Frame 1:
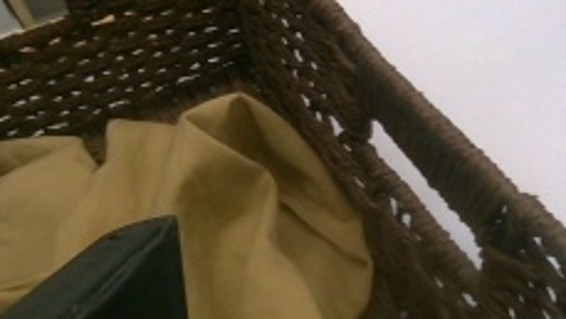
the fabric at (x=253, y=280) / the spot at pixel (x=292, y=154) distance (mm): 80
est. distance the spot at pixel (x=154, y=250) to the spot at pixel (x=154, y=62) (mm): 262
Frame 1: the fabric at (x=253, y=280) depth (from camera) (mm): 188
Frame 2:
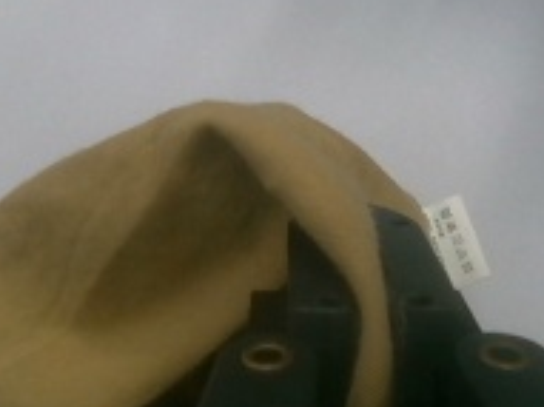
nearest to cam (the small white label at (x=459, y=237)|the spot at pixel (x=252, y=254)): spot at pixel (x=252, y=254)
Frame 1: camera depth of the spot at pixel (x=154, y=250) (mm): 87
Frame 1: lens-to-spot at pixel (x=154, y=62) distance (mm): 334
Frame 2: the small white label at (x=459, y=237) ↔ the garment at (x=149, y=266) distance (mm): 185
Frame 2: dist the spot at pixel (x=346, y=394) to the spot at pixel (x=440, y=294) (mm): 18
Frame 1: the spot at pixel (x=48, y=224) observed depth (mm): 261
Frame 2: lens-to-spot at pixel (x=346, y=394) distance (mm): 80
